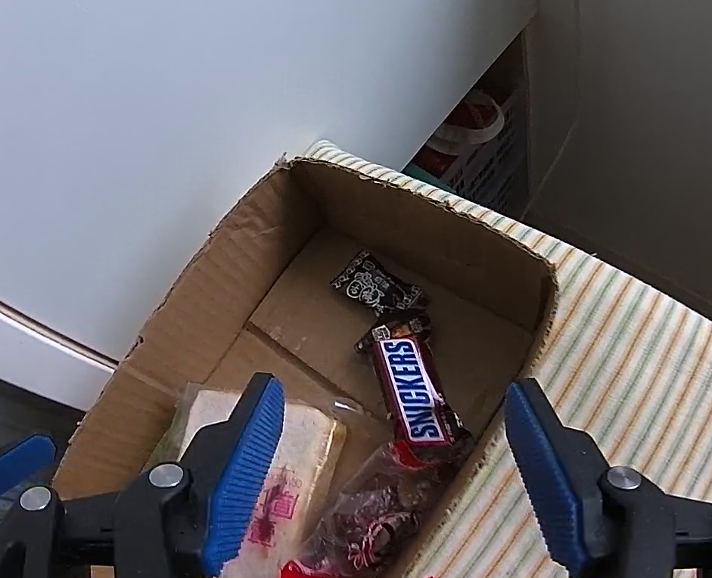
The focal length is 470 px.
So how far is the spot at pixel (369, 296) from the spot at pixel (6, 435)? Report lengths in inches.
about 16.6 in

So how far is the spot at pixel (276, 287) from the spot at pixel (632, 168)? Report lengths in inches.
about 23.8 in

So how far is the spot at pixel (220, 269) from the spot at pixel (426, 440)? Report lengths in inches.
about 5.7 in

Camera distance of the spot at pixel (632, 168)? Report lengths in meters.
about 0.611 m

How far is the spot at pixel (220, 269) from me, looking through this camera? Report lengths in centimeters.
about 25.7 cm

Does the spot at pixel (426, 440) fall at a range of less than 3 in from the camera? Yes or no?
no

